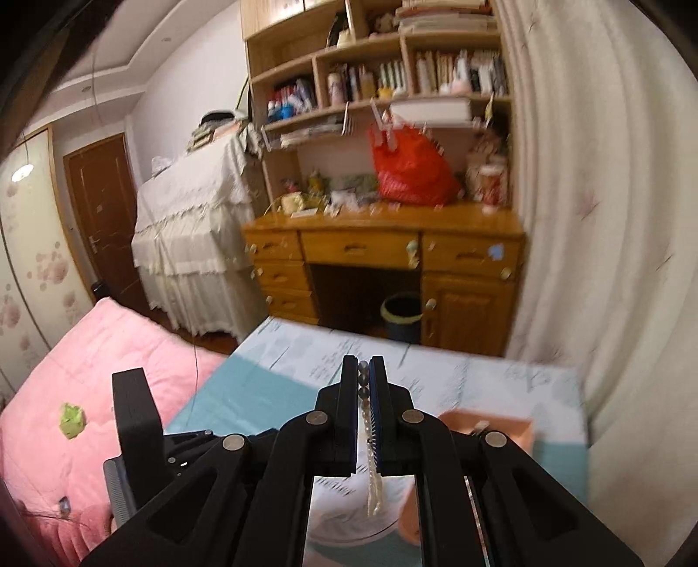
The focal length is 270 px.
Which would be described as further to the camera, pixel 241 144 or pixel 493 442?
pixel 241 144

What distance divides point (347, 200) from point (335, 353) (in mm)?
937

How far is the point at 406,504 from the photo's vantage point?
0.789 feet

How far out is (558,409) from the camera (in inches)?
12.07

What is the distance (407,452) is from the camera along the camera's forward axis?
2.69 inches

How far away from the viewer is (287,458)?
0.187 ft

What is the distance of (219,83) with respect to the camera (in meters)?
1.278

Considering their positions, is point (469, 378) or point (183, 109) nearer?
point (469, 378)

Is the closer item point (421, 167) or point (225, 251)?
point (421, 167)

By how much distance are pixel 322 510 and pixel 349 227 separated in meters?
0.927

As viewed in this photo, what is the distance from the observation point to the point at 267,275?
1.313 m

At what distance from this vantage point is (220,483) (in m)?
0.046

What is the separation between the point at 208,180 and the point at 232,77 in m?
0.817

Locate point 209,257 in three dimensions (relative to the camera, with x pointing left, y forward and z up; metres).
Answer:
(0.852, 1.339, 0.171)

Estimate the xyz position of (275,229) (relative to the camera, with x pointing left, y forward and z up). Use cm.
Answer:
(37.8, 114.9, 26.5)

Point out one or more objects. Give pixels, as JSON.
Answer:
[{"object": "pink bed", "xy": [109, 370]}, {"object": "bin", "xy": [401, 320]}, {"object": "silver bead necklace", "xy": [365, 401]}]

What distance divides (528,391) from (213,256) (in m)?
1.511

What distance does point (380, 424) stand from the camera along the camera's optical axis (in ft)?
0.259
